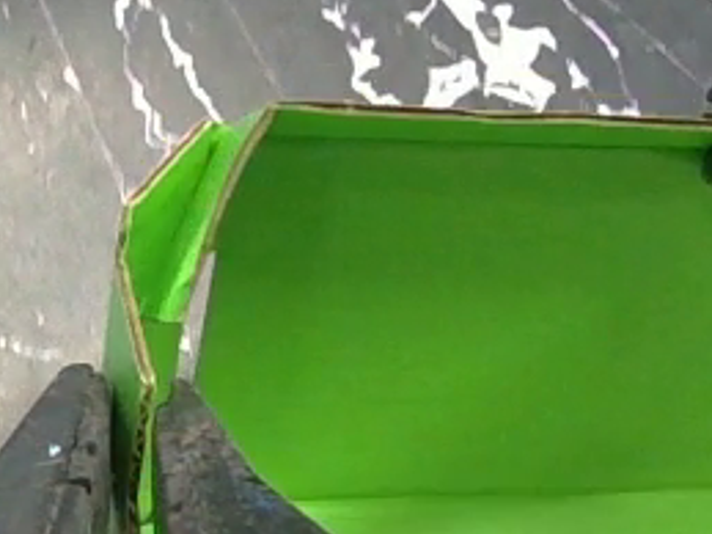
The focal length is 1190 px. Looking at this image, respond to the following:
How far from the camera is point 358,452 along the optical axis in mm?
197

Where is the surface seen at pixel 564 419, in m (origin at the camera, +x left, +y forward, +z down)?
(-0.033, 0.204, 0.025)

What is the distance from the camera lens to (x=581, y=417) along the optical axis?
204 millimetres

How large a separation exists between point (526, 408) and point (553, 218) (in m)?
0.037

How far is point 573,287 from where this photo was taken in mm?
186

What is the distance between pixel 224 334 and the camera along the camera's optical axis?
17.6cm

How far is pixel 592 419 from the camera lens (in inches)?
8.08

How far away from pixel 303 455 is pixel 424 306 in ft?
0.112

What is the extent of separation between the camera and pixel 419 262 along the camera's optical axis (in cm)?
17.6

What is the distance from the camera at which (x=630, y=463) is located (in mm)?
215

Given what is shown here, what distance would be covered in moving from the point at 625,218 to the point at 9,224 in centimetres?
11.0

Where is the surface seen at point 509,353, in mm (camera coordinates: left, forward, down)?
(-23, 191, 13)

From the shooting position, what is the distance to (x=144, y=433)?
0.430 feet

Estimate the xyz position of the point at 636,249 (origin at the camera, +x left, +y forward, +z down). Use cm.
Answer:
(-4.0, 18.4, -0.3)

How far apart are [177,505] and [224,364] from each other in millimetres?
79

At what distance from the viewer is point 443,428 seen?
0.198m
